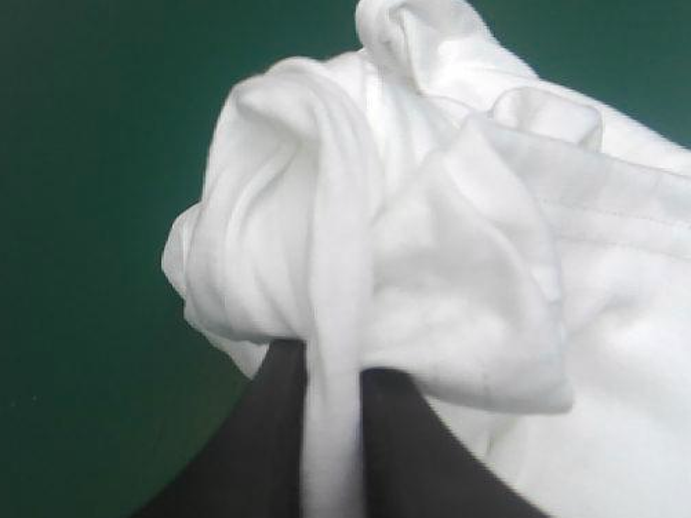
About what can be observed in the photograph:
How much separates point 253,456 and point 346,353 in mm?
23

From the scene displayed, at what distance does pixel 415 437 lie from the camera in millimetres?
87

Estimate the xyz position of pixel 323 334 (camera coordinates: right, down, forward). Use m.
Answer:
(-0.003, 0.011, 0.101)

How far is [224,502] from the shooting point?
7.3 centimetres

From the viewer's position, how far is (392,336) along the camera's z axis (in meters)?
0.108

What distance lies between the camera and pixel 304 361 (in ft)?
0.354

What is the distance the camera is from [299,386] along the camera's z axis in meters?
0.101

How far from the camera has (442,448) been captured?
85 mm

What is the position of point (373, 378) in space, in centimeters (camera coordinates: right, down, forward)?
(0.4, 1.8, 10.2)

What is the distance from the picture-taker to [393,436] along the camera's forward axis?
88mm

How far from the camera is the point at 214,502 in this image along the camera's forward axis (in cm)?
7.3

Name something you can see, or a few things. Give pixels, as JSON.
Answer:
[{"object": "white short-sleeved T-shirt", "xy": [429, 228]}]

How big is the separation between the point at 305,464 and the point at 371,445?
11 mm
